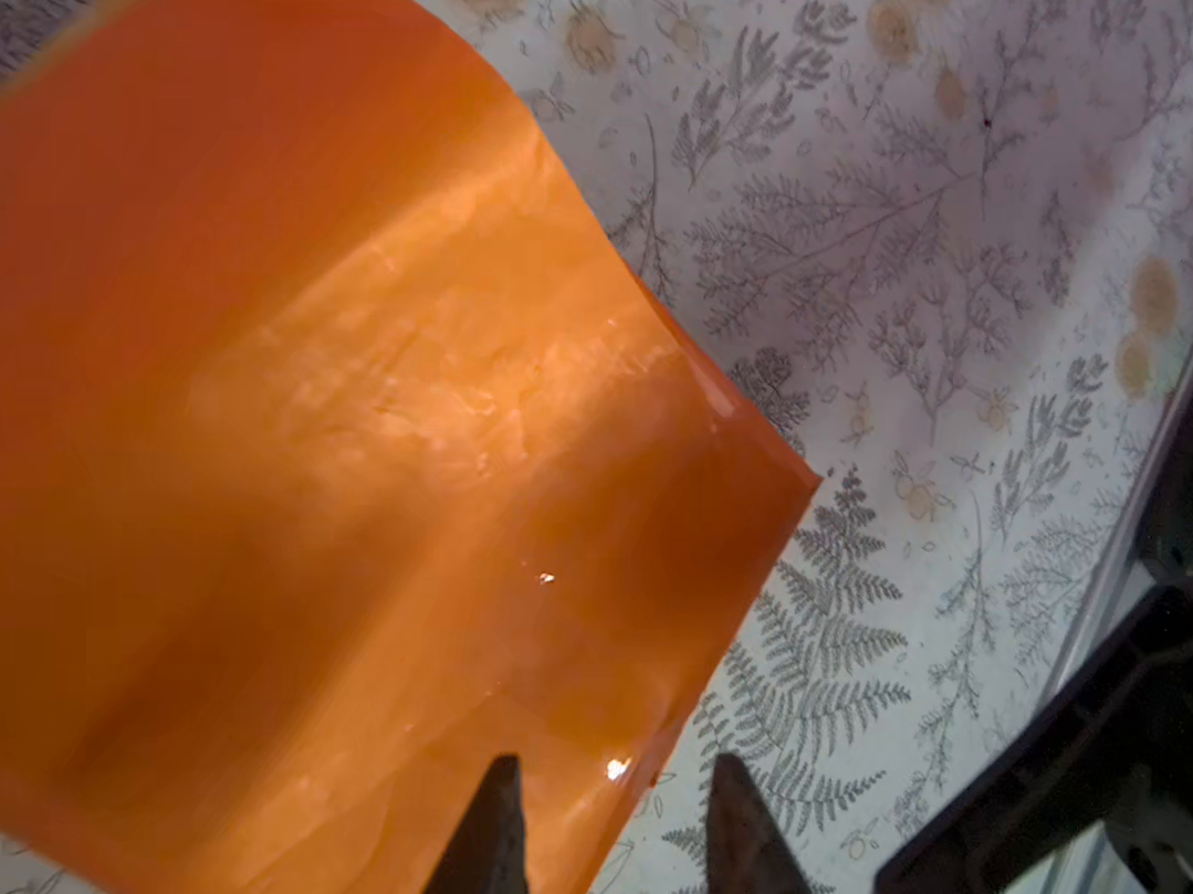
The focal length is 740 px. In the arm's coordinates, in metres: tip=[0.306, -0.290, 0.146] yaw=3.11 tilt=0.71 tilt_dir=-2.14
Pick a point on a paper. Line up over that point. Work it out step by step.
Paper: pixel (233, 421)
Spot straight below the gripper: (497, 685)
Offset right in the picture: about -0.049 m
Offset up in the picture: about 0.047 m
Picture right, in the arm's axes = (cos(yaw), sin(yaw)) = (cos(3.11), sin(3.11)) = (-1.000, 0.032)
Picture up, in the arm's axes = (-sin(yaw), cos(yaw)) = (-0.032, -1.000)
Move = offset right * picture right + offset up * picture up = -0.049 * (-1.000, 0.032) + 0.047 * (-0.032, -1.000) = (0.047, -0.049) m
New position = tip + move = (0.306, -0.290) + (0.047, -0.049) = (0.353, -0.339) m
Distance to move = sqrt(0.047^2 + (-0.049)^2) = 0.068 m
Lined up before the move (within 0.02 m)? 0.068 >= 0.02, so no
